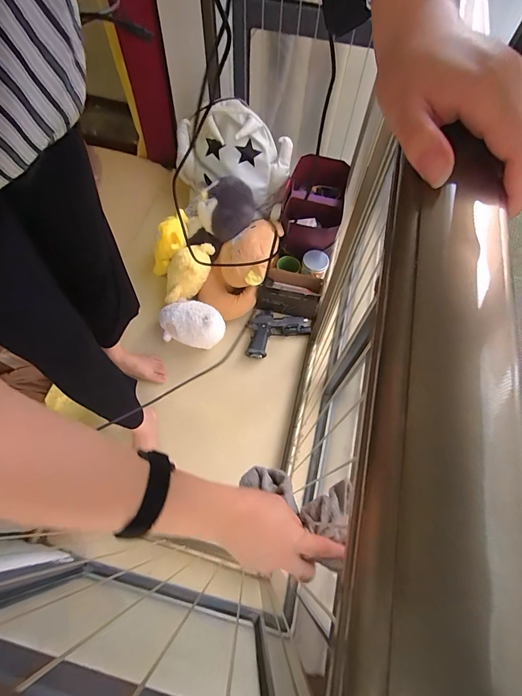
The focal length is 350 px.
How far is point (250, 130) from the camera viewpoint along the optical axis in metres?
1.092

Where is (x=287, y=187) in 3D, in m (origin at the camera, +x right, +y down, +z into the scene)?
(0.091, -0.560, 1.211)

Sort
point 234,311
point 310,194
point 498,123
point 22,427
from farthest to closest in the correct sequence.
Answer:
1. point 310,194
2. point 234,311
3. point 22,427
4. point 498,123

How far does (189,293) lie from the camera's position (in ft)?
3.679

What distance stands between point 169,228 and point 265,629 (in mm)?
1104

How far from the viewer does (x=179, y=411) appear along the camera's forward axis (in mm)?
1006

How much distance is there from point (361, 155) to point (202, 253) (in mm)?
619

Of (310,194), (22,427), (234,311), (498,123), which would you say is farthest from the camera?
(310,194)

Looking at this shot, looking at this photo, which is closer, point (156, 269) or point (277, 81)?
point (156, 269)

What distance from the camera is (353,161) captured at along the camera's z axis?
1181 mm

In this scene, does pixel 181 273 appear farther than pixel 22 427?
Yes

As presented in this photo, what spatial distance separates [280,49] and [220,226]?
1.029m

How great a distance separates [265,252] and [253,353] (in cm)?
31.8

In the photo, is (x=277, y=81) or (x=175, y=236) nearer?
(x=175, y=236)

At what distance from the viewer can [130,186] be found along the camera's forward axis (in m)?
1.700

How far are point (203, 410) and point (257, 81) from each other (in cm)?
152.1

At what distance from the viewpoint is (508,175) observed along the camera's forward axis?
0.610ft

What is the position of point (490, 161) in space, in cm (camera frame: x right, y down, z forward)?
(12.5, -10.1, 18.9)

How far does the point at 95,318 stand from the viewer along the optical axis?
802 millimetres

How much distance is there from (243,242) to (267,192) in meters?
0.332

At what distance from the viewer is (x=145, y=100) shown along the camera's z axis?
133.7 centimetres

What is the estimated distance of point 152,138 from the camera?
1.448m

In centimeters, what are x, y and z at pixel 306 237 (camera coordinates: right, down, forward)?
(15.0, -36.1, 113.2)
